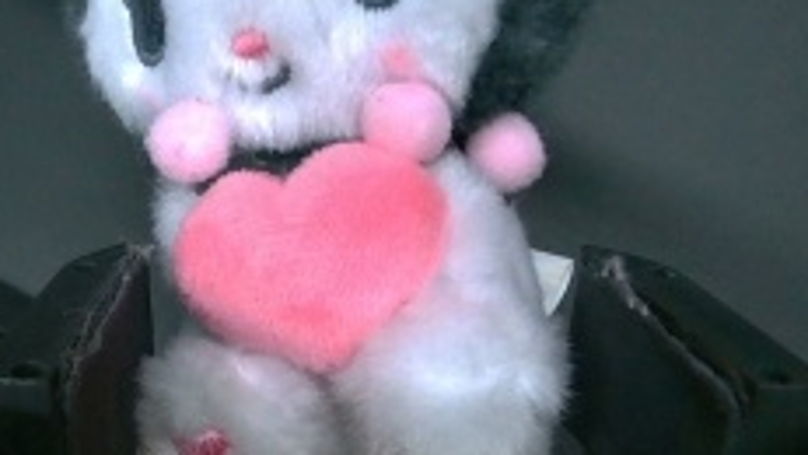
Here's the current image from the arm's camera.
Operator: which way does the pink heart at pixel 309,250 move in the image to get to the small plush toy at pixel 327,1, up or down?
Robot: Up
Operator: Can you confirm whether the pink heart at pixel 309,250 is narrower than 1 cm? True or false?
Robot: False
